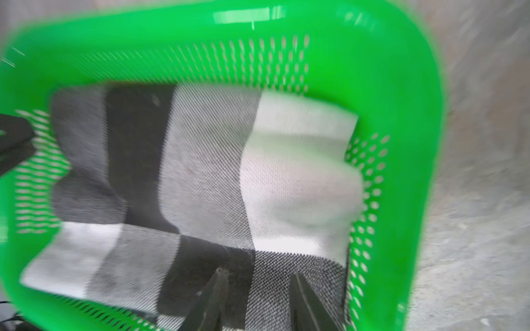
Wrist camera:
Where's the green perforated basket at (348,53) relative to you, gripper frame, all three ways in mm?
Right by 55 millimetres, up by 97 millimetres, forward by 72 millimetres

